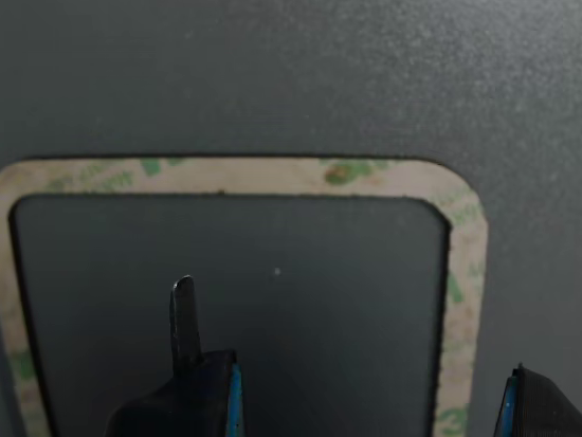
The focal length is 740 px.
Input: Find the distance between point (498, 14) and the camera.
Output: roughly 18.5cm
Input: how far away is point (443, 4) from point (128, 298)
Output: roughly 13.1cm
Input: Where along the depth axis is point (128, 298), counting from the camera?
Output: roughly 22.6cm
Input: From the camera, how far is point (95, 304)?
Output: roughly 22.8cm
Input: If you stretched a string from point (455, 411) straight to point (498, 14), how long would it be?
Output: roughly 12.6cm
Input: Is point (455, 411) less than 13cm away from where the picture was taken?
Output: no
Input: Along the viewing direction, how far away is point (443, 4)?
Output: roughly 18.6cm
